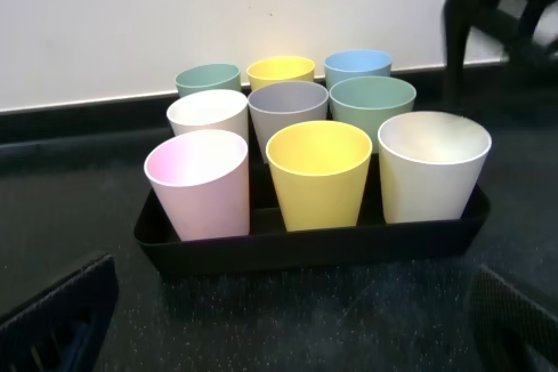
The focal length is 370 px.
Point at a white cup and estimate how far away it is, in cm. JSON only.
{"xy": [434, 143], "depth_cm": 33.9}
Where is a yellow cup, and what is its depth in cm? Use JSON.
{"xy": [317, 150], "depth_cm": 36.5}
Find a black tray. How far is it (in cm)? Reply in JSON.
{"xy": [274, 248], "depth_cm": 31.2}
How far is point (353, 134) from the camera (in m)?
0.341
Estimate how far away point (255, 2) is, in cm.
55.3
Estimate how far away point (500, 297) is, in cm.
7.7
